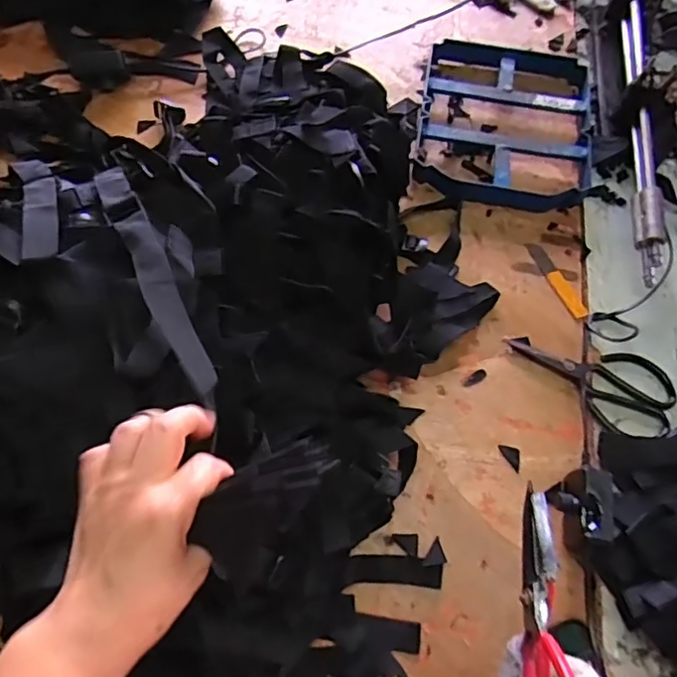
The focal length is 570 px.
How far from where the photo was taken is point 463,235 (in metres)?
0.701

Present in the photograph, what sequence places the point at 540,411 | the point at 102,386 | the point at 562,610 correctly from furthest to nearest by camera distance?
the point at 540,411 → the point at 562,610 → the point at 102,386

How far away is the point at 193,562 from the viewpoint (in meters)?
0.322

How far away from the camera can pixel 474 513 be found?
0.573 m

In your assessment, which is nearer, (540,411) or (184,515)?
(184,515)

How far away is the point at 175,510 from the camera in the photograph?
12.05 inches

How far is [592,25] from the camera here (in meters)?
0.829

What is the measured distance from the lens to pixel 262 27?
83.0 centimetres

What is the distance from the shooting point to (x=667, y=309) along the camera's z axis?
2.155ft

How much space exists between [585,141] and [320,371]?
18.63 inches

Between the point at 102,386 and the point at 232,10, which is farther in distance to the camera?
the point at 232,10

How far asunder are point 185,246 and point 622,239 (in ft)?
1.658

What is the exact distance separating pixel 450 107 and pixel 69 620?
0.741 metres

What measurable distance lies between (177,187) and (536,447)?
441 mm

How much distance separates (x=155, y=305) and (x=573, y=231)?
1.710ft

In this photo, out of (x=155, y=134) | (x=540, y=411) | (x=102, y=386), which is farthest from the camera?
(x=155, y=134)

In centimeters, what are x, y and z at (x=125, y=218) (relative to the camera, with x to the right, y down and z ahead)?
(-17.5, -9.8, 47.1)

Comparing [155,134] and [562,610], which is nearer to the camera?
[562,610]

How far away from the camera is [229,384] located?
48.8 cm

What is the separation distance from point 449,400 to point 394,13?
0.595 metres

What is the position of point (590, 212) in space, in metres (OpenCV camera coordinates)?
(0.315, -0.157, 0.718)

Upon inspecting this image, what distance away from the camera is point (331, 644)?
0.522 m

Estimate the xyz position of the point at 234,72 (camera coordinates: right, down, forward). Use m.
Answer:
(-0.142, -0.364, 0.786)
